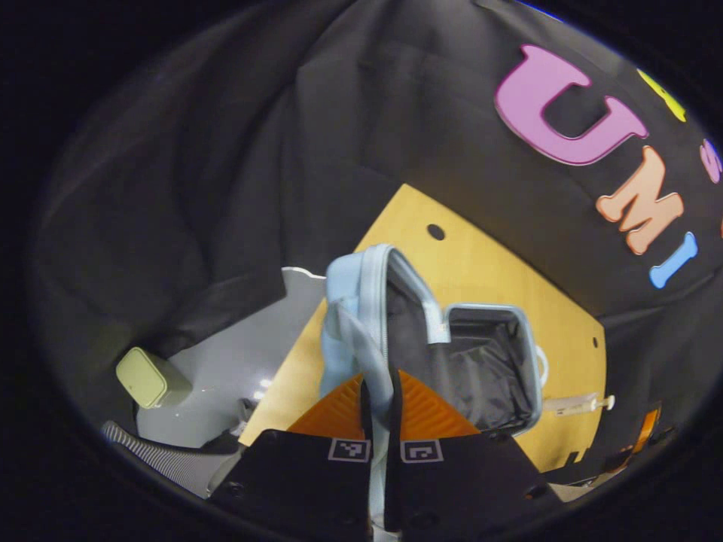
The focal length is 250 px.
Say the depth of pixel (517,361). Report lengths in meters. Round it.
0.31m
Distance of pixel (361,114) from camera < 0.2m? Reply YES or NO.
NO
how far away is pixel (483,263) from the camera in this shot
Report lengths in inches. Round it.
21in
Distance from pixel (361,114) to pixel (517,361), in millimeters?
684mm
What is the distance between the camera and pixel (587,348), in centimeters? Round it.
48cm
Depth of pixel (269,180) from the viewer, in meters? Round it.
0.61m
